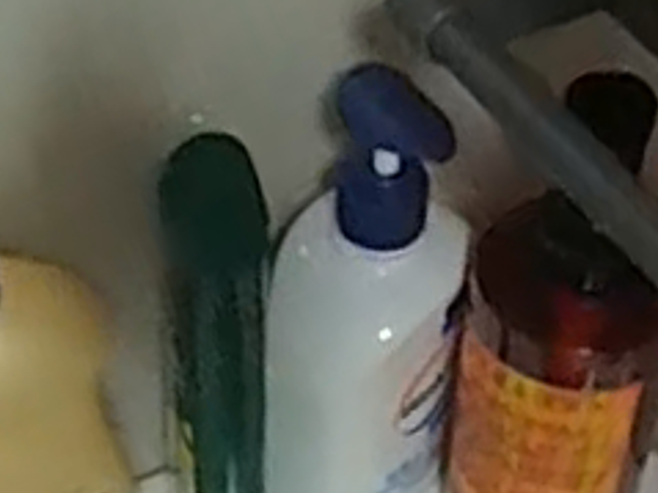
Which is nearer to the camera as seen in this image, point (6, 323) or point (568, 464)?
point (6, 323)

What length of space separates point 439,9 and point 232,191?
0.102 meters

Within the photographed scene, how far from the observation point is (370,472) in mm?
602

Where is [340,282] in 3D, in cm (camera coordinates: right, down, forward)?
(0.4, 1.2, 53.3)

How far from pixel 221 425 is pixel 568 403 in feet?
0.386

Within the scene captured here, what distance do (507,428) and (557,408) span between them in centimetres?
2.1

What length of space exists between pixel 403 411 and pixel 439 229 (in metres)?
0.072

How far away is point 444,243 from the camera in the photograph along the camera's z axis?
53.5 centimetres

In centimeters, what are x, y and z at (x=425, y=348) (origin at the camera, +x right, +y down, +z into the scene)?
(3.3, 3.5, 55.2)

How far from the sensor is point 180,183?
0.507 metres

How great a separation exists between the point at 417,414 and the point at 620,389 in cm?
8.7

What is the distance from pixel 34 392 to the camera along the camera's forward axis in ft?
1.563

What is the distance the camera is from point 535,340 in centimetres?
51.6

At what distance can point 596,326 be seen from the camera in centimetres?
51.2

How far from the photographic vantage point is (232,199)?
0.505 meters

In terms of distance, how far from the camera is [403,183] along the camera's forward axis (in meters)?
0.523

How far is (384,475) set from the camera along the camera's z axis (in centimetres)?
60.3

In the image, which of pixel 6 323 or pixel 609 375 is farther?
pixel 609 375

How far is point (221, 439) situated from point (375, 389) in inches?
2.17

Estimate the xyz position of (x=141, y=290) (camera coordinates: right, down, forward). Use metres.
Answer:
(-0.066, 0.016, 0.579)
